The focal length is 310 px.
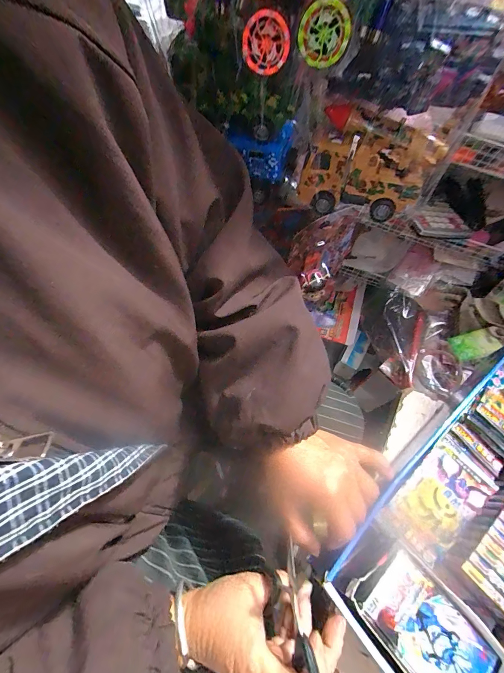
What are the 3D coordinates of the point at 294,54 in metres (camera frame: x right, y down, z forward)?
(0.038, -0.255, 0.284)

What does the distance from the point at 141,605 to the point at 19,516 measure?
19.0 cm

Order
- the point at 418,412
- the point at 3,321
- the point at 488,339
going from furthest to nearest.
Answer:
the point at 488,339 > the point at 418,412 > the point at 3,321

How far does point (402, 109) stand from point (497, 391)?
1.134 feet

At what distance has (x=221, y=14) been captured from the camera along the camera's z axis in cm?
29.3

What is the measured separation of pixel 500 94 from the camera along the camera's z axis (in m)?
0.463

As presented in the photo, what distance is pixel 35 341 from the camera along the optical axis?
0.139 m

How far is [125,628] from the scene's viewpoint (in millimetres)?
241

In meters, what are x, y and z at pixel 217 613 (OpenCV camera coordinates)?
(-0.028, 0.229, 0.260)

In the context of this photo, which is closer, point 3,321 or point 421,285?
point 3,321

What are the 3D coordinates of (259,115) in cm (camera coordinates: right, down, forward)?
(0.8, -25.4, 36.1)

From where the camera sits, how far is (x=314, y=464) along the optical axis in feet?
0.925

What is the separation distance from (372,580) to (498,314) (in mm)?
517

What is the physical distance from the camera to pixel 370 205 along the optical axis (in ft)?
1.316

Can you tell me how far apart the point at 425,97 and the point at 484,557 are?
1.483ft

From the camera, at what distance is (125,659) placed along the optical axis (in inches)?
9.10

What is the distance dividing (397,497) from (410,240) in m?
0.509

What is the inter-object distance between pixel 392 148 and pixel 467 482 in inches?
15.00

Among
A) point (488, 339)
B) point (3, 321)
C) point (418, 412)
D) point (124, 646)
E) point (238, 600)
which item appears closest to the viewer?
point (3, 321)

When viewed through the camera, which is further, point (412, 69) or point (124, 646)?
point (412, 69)

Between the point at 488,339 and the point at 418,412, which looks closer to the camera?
the point at 418,412

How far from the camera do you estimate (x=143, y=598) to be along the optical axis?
0.263 meters

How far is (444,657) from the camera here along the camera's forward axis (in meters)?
0.263
